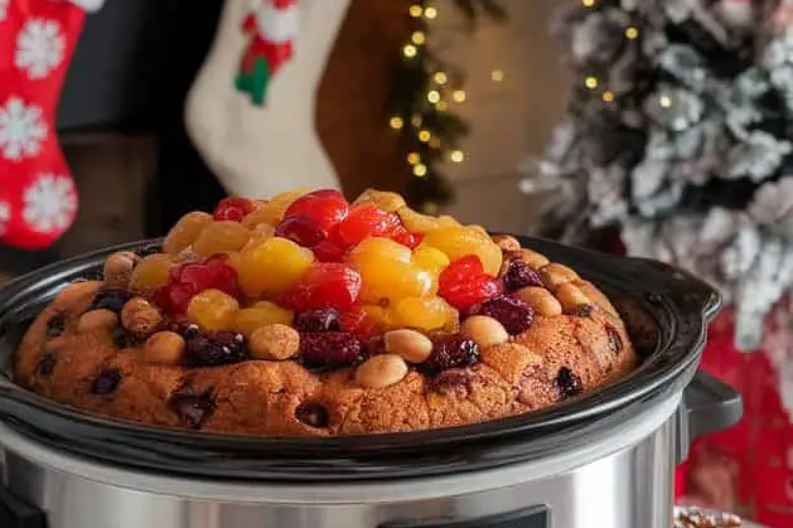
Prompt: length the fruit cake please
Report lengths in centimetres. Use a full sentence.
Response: The actual length of the fruit cake is close to 28 cm.

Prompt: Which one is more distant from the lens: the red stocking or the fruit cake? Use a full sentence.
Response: In terms of distance to the camera, between the red stocking and the fruit cake the larger belongs to the red stocking.

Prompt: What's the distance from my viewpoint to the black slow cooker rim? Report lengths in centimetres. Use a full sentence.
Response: The range from the camera to the black slow cooker rim is 125 cm.

